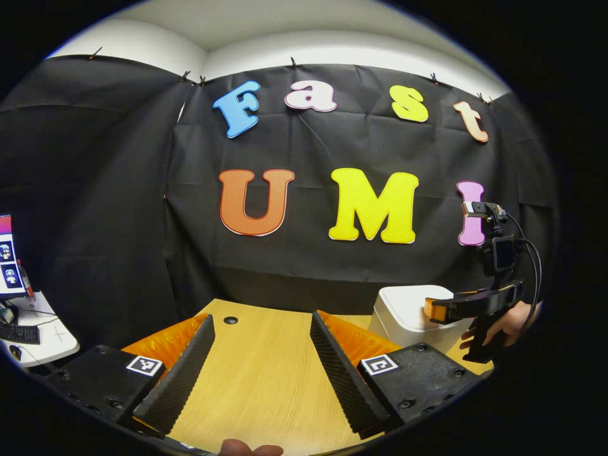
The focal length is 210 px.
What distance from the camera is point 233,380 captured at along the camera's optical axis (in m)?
0.32

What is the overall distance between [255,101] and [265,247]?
2.536 feet

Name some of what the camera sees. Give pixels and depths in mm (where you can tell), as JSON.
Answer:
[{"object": "bin", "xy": [401, 310], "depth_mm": 317}, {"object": "white side table", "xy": [54, 342]}]

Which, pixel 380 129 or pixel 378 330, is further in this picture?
pixel 380 129

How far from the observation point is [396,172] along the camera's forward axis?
2.301 feet

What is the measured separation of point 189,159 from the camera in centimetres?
72.5

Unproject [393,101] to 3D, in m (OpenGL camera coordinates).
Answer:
(0.457, 0.658, -0.696)

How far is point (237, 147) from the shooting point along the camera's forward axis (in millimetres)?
769

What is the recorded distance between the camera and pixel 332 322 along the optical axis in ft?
0.41

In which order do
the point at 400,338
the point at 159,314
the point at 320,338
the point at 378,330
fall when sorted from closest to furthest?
1. the point at 320,338
2. the point at 400,338
3. the point at 378,330
4. the point at 159,314

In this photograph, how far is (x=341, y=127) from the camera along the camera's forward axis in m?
0.73

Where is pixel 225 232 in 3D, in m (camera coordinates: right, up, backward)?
(-0.316, -0.022, -0.762)

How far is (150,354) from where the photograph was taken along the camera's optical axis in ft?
0.20

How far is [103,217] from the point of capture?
0.41 m

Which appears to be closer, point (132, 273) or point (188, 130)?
point (132, 273)

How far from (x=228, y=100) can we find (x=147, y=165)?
54.4 centimetres

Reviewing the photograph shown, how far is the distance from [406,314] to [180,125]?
1.14m

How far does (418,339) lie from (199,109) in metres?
1.25
